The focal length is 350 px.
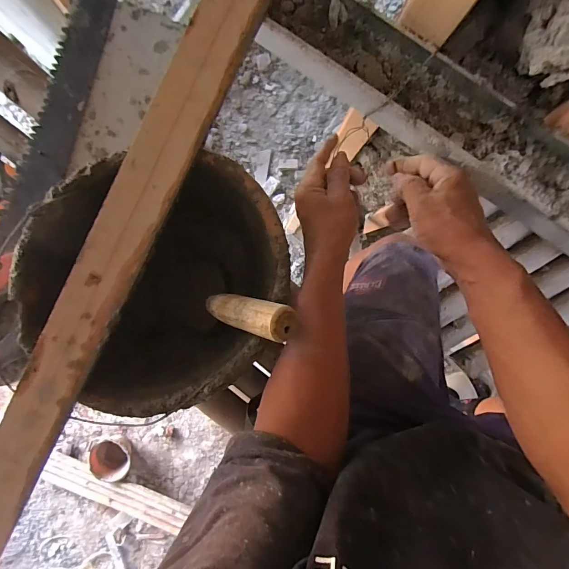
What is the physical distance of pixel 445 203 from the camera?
331 millimetres

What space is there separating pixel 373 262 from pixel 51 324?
418 mm

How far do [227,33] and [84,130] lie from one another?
0.248m

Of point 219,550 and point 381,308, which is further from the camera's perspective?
point 381,308

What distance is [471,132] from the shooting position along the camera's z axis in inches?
15.42

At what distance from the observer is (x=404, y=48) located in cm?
38.3

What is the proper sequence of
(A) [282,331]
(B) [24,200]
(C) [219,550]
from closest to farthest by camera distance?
(C) [219,550]
(A) [282,331]
(B) [24,200]

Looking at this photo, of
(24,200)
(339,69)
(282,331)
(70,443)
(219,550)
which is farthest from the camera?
(70,443)

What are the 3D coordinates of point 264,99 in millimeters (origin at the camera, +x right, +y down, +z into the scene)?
(-145, -1130, 2193)

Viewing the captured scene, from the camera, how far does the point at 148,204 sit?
1.085 feet

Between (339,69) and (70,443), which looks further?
(70,443)

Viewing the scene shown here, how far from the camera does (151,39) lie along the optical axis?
0.475 m

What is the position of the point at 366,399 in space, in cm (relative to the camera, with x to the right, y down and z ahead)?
(9.7, 14.4, 44.7)

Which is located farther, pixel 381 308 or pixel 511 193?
pixel 381 308

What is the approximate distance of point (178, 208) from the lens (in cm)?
48.5

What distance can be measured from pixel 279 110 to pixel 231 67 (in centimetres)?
207.8

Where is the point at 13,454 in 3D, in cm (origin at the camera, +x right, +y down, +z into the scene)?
(-27.7, 17.4, 32.1)

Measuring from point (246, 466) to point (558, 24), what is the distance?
1.406 ft

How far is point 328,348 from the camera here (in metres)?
0.338

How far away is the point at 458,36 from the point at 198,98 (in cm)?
27.2

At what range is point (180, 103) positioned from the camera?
1.066ft

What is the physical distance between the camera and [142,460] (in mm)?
2186

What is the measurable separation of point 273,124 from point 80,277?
7.035 ft
